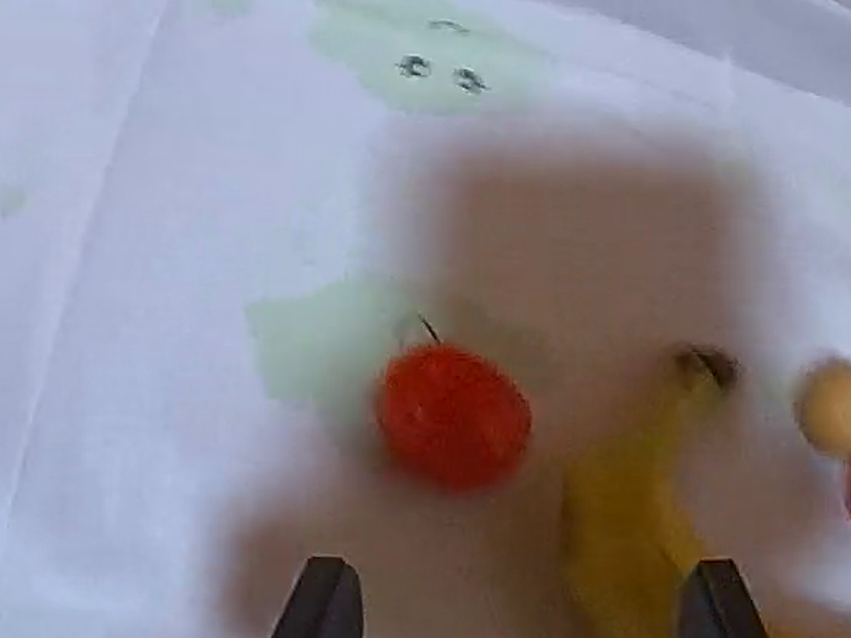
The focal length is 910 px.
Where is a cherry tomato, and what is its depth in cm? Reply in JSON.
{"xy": [449, 408], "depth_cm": 17.1}
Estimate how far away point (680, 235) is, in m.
0.24
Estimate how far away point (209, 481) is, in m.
0.17
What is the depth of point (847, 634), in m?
0.20
